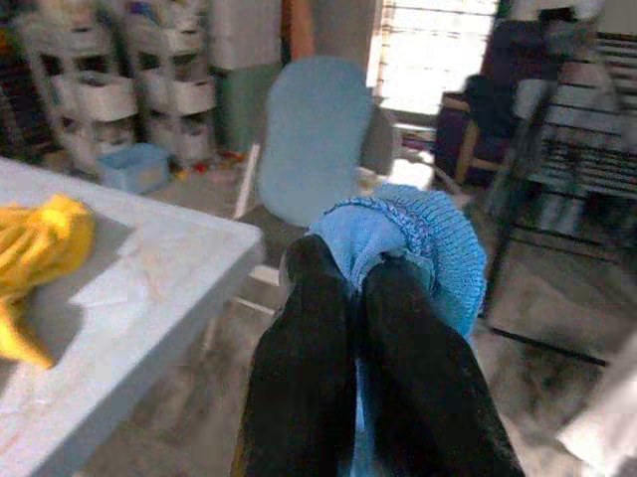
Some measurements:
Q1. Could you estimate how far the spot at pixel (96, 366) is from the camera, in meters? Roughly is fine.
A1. The spot at pixel (96, 366) sits about 0.36 m away.

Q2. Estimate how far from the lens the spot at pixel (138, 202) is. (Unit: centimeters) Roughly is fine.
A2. I'd estimate 59 cm.

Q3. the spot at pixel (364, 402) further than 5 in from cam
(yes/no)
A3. no

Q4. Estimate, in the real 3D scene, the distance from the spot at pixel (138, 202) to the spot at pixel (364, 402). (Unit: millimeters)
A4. Somewhere around 596 mm.

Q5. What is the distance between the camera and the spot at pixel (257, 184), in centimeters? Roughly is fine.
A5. 109 cm.

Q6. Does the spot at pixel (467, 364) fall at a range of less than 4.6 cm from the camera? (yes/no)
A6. no

